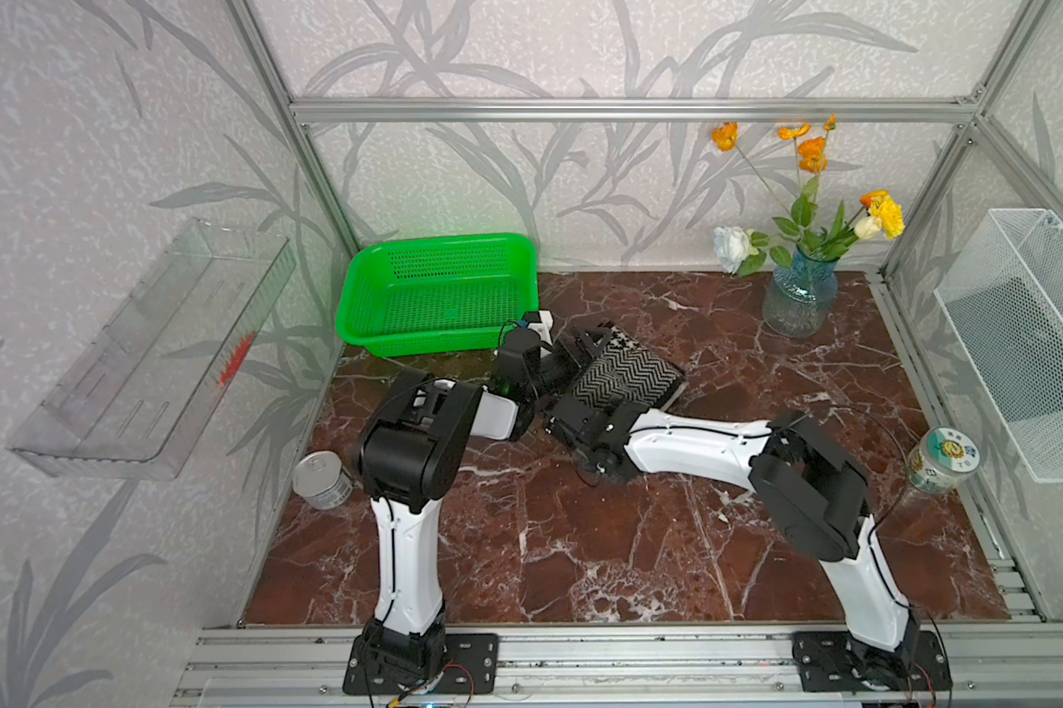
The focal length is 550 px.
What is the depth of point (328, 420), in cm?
100.0
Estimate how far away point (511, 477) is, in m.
0.929
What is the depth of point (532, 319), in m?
0.954
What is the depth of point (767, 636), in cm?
78.6
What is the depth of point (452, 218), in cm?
117.4
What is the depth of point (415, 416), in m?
0.620
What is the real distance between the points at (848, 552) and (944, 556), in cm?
45.4
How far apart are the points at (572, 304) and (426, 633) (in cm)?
67.8
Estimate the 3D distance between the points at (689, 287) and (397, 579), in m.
0.813
